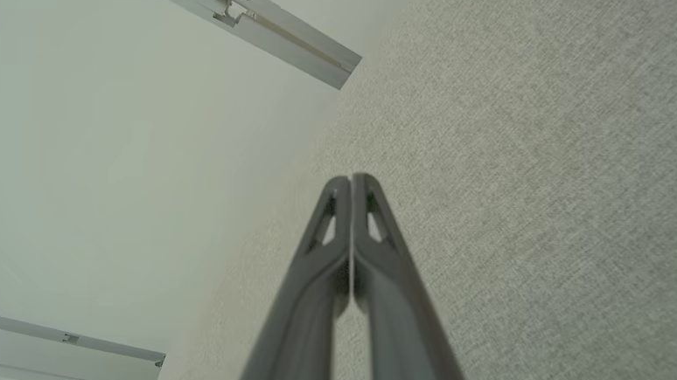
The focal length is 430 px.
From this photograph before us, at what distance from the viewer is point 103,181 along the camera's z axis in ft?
2.819

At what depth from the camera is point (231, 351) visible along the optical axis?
1.347 ft

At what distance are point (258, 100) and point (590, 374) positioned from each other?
2.323 ft

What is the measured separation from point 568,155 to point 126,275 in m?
1.082

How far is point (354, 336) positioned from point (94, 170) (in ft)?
2.540

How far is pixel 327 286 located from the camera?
75mm

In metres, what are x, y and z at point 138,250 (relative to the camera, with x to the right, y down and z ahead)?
(-0.458, 0.138, 0.996)

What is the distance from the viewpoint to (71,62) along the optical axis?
694 mm

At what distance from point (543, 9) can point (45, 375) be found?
143.1cm

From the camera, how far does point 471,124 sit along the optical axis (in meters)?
0.230

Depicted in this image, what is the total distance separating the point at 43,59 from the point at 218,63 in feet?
0.938

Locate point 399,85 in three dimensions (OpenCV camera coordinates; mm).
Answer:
(46, -79, 318)

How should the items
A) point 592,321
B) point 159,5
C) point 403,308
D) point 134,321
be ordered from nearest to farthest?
point 403,308, point 592,321, point 159,5, point 134,321

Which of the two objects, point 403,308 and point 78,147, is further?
point 78,147

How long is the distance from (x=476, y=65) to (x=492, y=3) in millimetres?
44

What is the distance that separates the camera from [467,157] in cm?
22.5

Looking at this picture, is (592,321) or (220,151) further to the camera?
(220,151)

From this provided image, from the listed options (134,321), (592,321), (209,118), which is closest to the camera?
(592,321)

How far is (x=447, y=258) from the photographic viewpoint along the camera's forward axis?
0.214m

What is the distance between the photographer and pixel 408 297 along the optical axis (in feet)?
0.235

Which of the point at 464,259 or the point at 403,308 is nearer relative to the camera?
the point at 403,308

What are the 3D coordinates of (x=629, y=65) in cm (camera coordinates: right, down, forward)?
(11.6, -5.0, 16.6)

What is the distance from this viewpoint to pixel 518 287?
7.02 inches
